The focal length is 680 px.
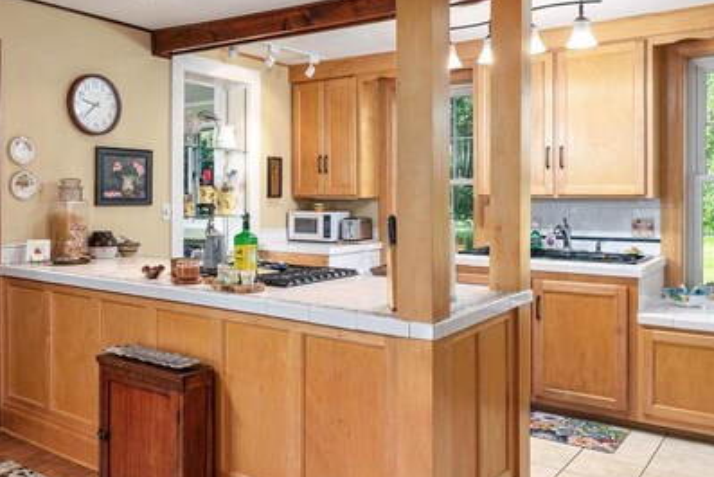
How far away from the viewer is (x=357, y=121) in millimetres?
5602

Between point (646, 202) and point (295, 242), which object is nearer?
point (646, 202)

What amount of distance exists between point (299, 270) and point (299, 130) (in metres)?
2.67

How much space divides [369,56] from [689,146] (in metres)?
2.40

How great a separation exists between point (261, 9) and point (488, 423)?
2.81 meters

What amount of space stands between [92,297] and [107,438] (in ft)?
2.44

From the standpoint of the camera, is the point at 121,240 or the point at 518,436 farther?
the point at 121,240

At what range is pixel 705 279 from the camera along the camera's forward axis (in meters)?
4.75

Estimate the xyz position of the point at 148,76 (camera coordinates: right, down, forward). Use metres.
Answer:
(-1.45, -1.13, 4.56)

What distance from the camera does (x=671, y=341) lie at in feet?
13.3

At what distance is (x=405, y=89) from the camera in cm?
229

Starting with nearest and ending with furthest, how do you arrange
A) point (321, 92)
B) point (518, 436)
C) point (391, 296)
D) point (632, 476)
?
point (391, 296)
point (518, 436)
point (632, 476)
point (321, 92)

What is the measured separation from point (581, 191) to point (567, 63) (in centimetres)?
87

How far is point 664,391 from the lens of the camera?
4100 mm

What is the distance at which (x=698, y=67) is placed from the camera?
4.68 m

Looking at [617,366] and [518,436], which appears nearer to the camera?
[518,436]

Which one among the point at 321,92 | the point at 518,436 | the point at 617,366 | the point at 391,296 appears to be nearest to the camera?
the point at 391,296

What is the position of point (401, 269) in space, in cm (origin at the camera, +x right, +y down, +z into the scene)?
(15, 10, 233)

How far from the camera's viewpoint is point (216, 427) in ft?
9.29

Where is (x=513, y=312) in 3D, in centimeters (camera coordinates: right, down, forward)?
(64, 31, 292)

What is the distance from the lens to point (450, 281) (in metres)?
2.52

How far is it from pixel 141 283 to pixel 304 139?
3.06 m

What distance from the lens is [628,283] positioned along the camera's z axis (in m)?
4.18
